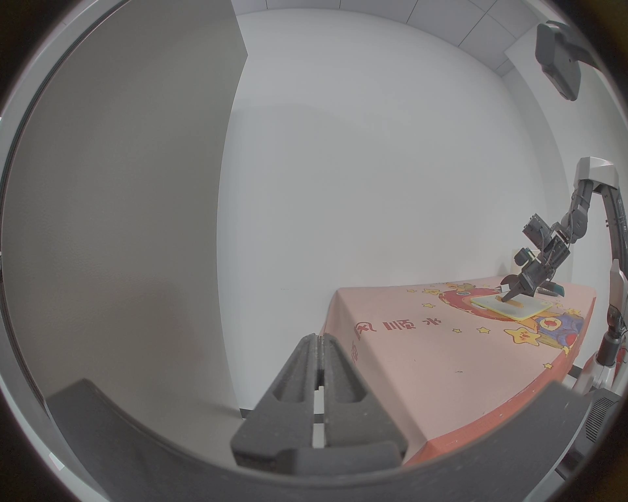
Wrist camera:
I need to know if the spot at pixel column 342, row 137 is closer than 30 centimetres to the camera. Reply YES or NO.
NO
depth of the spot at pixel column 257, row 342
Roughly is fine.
The camera is 65 centimetres from the spot at pixel column 257, row 342.
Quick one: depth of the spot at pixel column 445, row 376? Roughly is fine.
16 centimetres, roughly.
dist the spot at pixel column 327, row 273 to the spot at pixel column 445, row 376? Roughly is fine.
51 centimetres
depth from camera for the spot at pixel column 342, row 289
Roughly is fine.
63 centimetres, roughly.
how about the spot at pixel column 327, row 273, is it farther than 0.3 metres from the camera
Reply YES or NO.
YES
